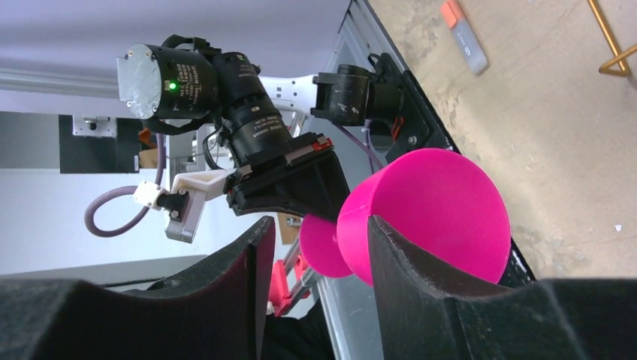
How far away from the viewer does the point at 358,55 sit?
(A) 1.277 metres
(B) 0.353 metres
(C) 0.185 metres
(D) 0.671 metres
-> D
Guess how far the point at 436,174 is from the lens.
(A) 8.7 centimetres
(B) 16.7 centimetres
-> B
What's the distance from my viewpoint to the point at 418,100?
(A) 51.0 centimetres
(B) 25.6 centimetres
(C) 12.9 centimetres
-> A
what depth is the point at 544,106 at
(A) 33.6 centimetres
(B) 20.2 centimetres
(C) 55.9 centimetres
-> A
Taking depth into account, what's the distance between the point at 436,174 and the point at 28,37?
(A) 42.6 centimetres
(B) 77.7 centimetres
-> B
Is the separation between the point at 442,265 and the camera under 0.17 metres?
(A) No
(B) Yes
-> B
